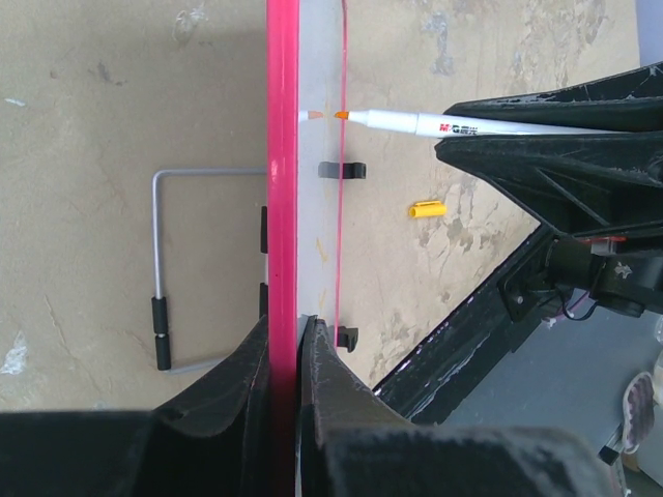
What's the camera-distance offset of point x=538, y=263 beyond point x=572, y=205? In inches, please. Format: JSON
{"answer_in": 14.5}

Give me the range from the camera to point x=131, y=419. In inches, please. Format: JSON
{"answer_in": 1.3}

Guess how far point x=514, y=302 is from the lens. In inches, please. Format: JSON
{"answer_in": 22.3}

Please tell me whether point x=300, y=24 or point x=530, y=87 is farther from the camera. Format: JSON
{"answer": "point x=530, y=87"}

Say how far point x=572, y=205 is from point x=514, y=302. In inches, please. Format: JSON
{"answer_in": 15.5}

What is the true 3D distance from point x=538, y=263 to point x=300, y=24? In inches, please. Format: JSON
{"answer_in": 21.7}

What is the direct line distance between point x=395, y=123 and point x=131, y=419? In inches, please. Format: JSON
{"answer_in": 6.8}

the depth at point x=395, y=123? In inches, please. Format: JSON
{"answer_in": 7.4}

